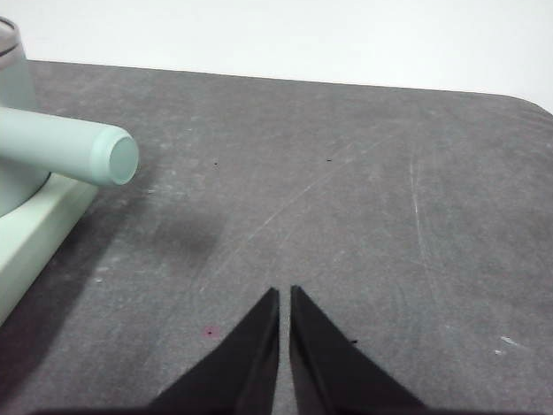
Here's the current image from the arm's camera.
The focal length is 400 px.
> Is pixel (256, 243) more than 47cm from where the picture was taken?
No.
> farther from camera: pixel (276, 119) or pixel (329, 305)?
Pixel (276, 119).
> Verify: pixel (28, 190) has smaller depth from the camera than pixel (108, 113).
Yes.
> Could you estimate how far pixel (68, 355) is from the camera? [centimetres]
22.9cm.
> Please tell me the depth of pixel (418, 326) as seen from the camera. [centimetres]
26.2cm.
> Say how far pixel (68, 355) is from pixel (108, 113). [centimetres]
36.0cm.
